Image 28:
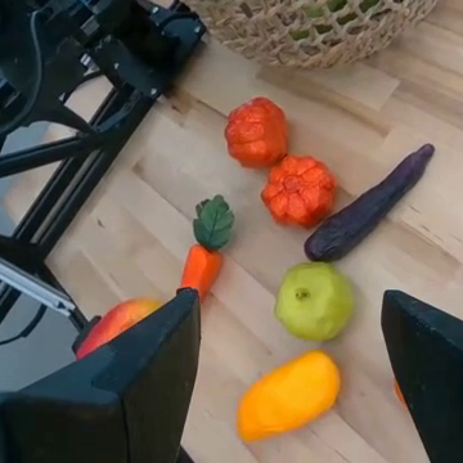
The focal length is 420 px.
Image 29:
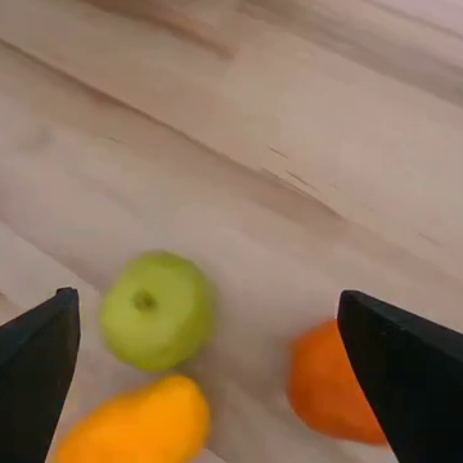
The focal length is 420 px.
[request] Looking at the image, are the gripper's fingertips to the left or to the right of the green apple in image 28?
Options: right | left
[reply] left
